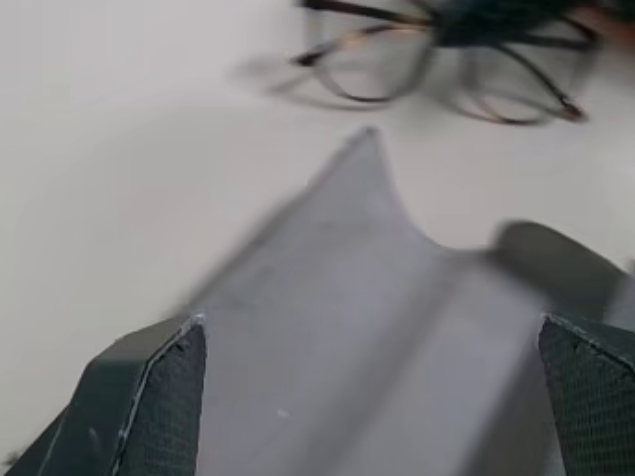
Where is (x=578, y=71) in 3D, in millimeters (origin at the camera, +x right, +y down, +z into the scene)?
(123, -79, 351)

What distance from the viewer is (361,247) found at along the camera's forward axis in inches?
10.33

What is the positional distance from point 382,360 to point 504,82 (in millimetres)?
170

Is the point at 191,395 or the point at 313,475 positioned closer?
the point at 191,395

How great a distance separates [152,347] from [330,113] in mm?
247

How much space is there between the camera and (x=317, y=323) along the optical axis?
0.238 metres

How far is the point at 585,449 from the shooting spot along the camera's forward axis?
0.088 metres

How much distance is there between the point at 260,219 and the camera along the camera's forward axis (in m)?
0.270

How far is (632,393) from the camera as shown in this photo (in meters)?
0.074

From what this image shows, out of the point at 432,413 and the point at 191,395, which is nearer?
the point at 191,395

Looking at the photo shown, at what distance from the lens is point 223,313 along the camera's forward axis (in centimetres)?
23.8

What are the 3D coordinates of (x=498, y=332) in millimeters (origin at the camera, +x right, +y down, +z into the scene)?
(59, 31, 238)

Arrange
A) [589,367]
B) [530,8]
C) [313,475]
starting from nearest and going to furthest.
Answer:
[589,367] → [313,475] → [530,8]

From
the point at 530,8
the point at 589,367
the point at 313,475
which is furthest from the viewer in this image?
the point at 530,8

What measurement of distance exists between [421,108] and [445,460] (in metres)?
0.168

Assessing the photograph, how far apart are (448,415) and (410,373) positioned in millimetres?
18

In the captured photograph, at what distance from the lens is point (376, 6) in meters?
0.381

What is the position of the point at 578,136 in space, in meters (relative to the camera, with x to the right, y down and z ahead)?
(0.112, -0.043, 0.318)

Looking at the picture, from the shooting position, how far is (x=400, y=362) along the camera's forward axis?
0.230 metres

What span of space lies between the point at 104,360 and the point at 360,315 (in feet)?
0.551

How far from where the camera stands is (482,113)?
1.068ft

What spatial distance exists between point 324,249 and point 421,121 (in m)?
0.090

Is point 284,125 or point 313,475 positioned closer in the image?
point 313,475
